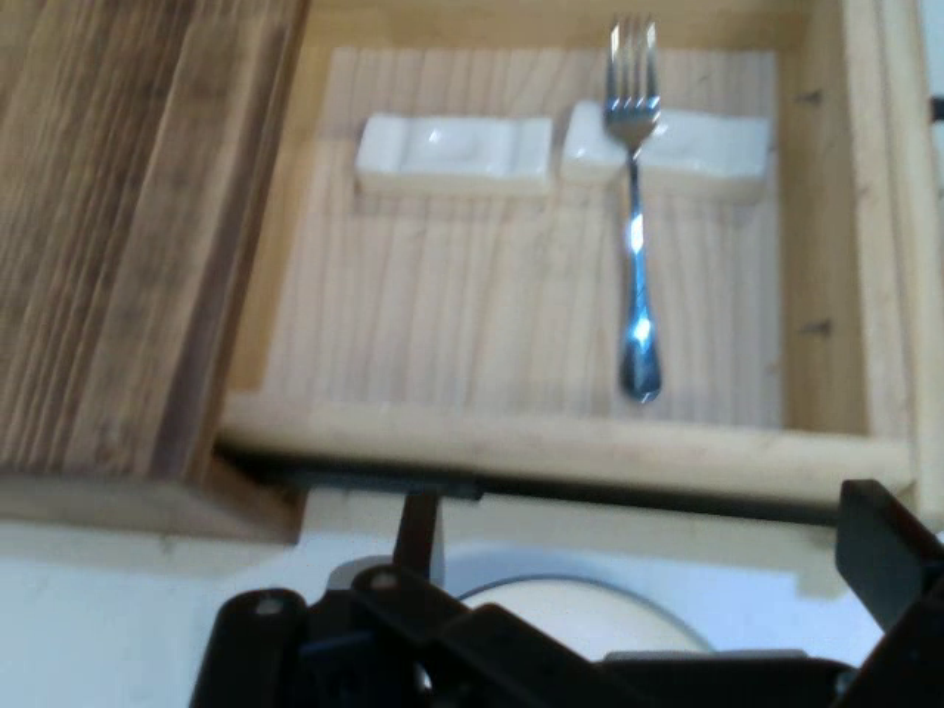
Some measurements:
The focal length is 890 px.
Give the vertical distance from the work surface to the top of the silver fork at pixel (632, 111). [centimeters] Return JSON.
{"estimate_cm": 5.3}
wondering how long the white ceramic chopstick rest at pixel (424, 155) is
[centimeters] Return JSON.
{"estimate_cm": 10.4}
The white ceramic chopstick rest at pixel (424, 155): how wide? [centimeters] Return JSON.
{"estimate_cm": 4.4}
